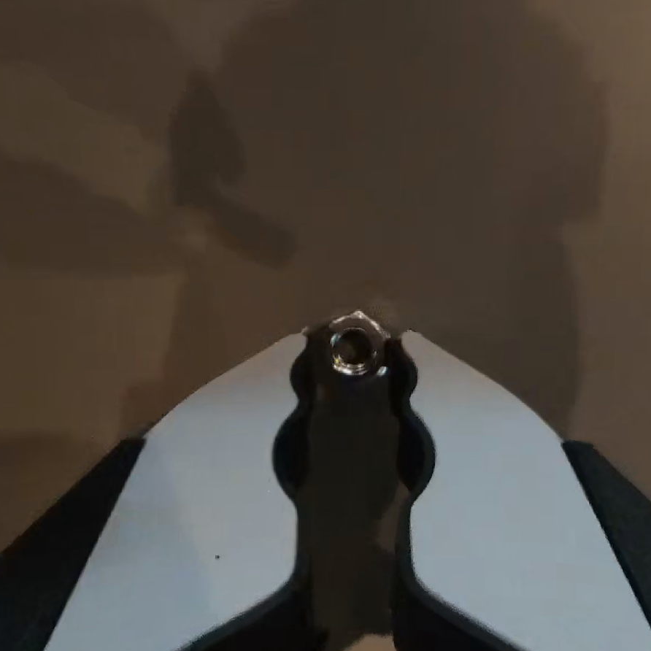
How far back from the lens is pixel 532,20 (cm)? 13.4
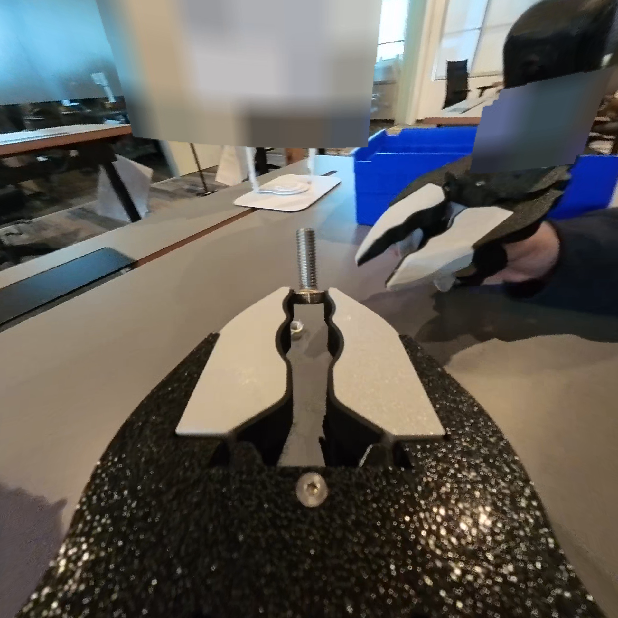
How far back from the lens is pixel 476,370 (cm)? 20.2
